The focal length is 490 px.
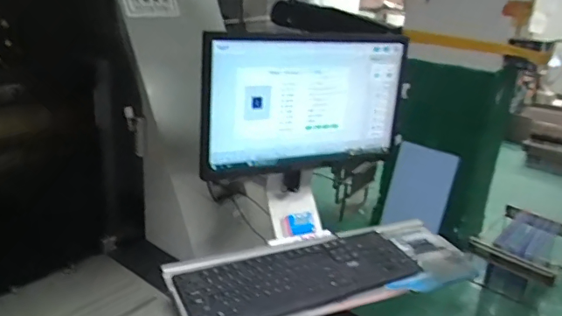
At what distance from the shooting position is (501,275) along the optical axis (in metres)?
2.598

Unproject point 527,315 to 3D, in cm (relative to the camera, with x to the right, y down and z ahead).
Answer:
(117.5, 75.0, 238.9)

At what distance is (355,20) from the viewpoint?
2.839 meters

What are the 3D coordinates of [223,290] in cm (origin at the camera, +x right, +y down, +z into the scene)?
(-9.5, 21.7, 80.4)

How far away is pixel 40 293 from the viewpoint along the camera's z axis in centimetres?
93.2

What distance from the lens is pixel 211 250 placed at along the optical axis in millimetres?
1099

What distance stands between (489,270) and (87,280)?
2.211m

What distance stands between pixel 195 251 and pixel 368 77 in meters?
0.530

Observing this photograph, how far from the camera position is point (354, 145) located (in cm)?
101.5

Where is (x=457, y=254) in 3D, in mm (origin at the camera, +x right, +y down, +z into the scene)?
(367, 199, 1033)

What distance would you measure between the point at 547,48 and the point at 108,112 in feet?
6.409

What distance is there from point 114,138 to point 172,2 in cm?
52.3

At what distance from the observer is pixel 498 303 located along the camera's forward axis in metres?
2.418

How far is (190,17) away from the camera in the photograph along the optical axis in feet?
3.936

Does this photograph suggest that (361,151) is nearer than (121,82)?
Yes

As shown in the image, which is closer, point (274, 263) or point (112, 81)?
point (274, 263)

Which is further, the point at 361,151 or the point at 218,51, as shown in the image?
the point at 361,151

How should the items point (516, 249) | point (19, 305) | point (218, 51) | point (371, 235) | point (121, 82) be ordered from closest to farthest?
point (218, 51) < point (19, 305) < point (371, 235) < point (121, 82) < point (516, 249)

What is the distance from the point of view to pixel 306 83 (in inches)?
36.42

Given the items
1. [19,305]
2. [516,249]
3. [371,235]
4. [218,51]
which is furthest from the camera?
[516,249]

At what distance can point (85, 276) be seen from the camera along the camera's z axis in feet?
3.261

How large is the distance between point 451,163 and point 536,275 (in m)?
0.679

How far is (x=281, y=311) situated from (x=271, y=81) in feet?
1.296
